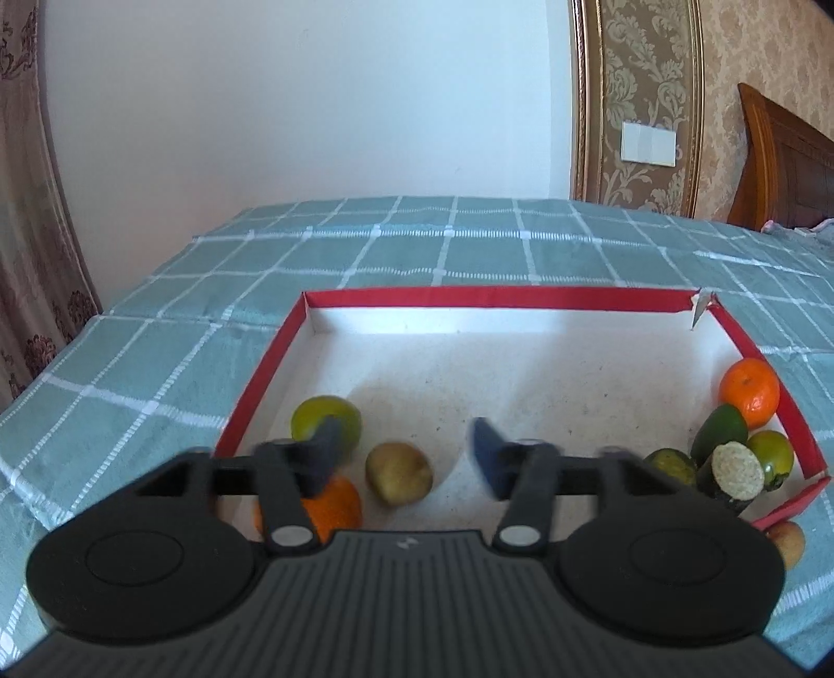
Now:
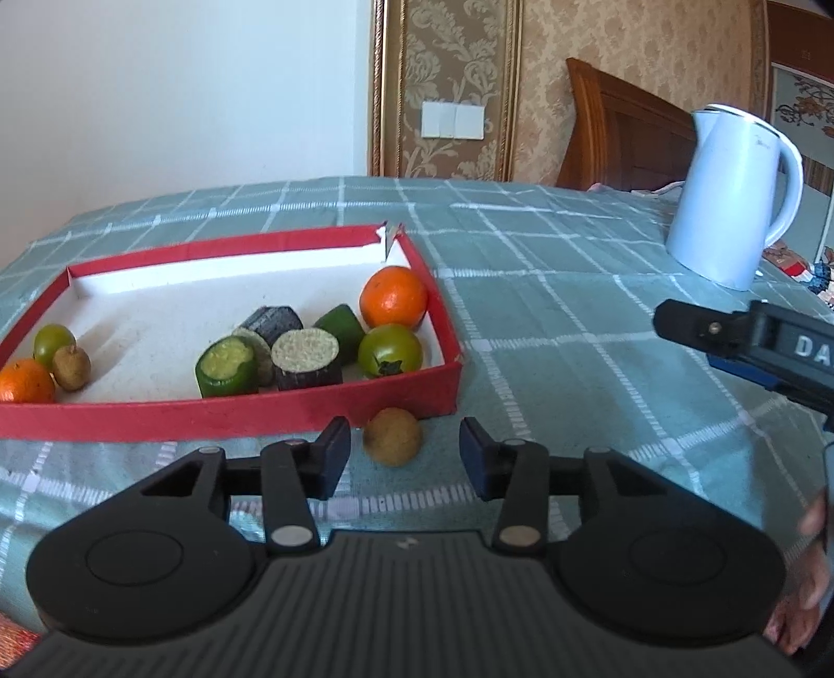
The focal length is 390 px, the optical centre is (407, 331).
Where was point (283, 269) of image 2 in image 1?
[601, 331]
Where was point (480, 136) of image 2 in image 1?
[672, 163]
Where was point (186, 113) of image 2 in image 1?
[373, 109]
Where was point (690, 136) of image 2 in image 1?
out of view
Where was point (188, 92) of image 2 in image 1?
[374, 86]
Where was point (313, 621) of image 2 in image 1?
on the gripper
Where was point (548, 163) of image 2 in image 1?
[723, 194]
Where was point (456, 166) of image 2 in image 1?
[649, 192]
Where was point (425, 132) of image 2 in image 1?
[624, 154]
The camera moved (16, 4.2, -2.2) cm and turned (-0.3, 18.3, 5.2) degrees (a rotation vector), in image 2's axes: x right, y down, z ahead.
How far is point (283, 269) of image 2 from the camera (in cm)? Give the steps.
In image 1: (601, 331)
Lens distortion: too large to triangulate
Depth: about 31.9 cm
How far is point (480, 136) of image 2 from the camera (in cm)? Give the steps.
In image 1: (672, 163)
Lens distortion: too large to triangulate
Depth: about 90.0 cm
